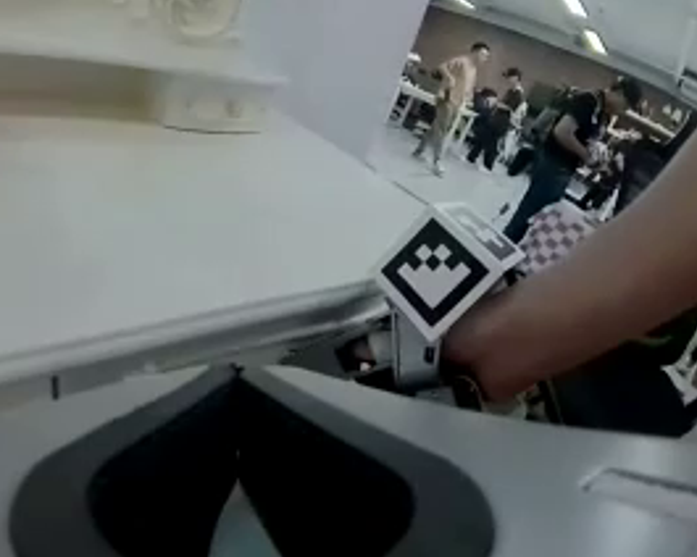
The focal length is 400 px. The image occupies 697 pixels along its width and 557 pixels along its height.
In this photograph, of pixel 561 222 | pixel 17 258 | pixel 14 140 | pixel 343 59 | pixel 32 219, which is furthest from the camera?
pixel 561 222

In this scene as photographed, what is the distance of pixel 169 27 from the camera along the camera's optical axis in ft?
1.449

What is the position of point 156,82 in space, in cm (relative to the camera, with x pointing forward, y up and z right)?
(41.8, 24.5, -23.9)

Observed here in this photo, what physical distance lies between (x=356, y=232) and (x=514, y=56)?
517.2cm

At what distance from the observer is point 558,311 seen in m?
0.237

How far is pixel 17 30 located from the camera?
0.292 metres

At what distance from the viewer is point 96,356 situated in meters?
0.197

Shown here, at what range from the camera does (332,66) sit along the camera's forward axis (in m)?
0.771

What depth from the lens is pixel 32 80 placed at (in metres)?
0.333

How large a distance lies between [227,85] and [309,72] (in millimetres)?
330

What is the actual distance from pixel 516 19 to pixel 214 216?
539.5cm

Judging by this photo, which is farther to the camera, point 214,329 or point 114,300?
point 214,329

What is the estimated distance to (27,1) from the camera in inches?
11.06

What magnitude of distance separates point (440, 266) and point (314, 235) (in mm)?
161

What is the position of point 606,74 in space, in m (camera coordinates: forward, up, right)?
(4.293, 2.256, 3.324)

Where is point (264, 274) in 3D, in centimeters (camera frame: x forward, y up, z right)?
(30.9, 0.2, -6.5)

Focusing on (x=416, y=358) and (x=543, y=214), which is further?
(x=543, y=214)

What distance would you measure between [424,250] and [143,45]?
0.424 meters

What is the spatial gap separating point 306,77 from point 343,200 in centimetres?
40.3

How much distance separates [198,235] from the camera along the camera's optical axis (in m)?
0.311

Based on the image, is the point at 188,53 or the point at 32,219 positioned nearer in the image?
the point at 32,219

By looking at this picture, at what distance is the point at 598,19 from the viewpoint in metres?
3.865

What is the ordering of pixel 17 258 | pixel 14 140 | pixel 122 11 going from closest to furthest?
pixel 17 258 < pixel 14 140 < pixel 122 11
